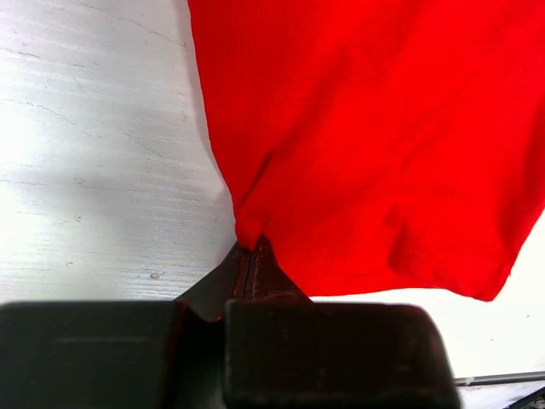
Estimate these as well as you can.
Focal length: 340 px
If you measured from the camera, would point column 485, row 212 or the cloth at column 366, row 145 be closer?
The cloth at column 366, row 145.
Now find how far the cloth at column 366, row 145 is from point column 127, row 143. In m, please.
0.086 metres.
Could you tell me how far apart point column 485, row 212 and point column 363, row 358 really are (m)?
0.166 metres.
